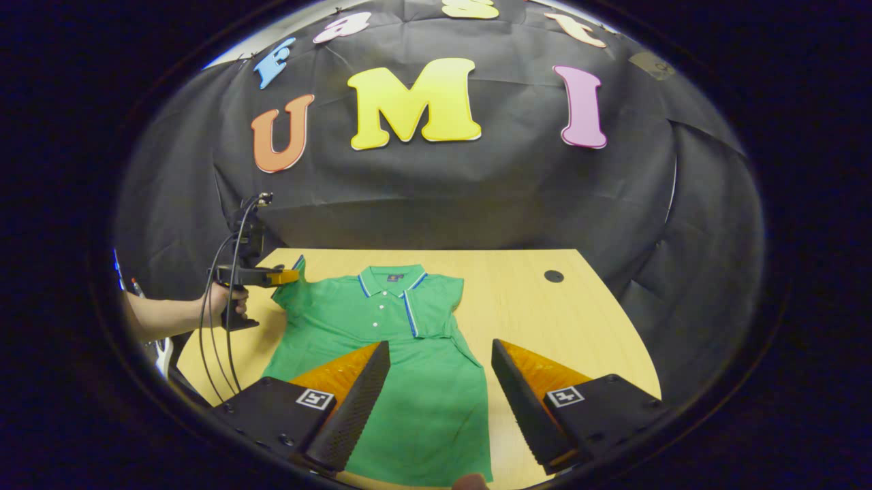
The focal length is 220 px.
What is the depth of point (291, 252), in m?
0.698
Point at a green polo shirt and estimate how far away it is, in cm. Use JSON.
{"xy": [346, 315], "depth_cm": 42.0}
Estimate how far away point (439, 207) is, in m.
0.598
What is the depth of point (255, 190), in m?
0.590
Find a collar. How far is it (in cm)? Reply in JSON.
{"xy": [373, 276], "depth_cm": 55.6}
